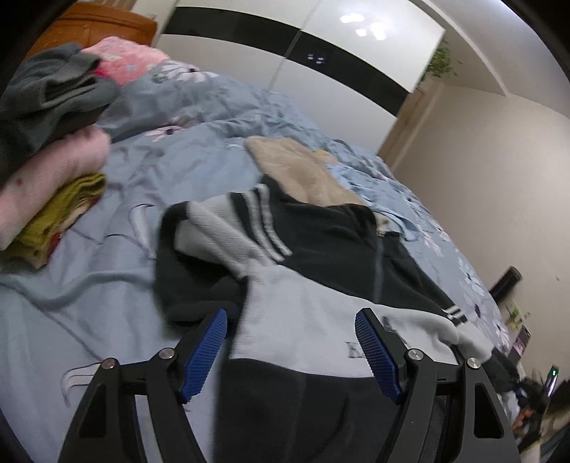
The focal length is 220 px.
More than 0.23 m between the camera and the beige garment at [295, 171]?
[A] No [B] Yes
B

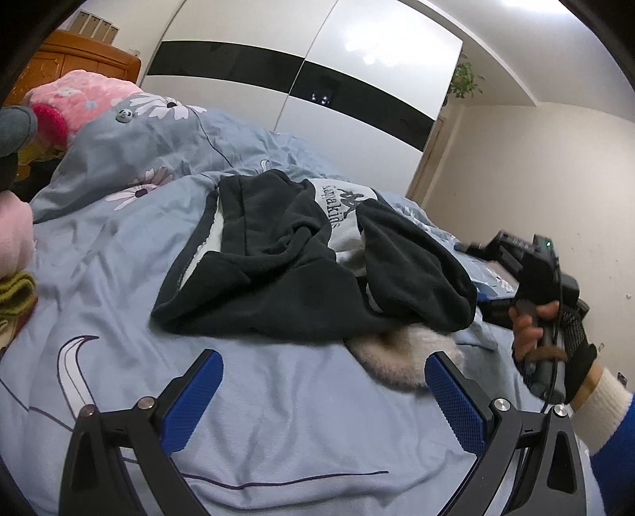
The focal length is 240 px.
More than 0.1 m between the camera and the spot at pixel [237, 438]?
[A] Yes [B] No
A

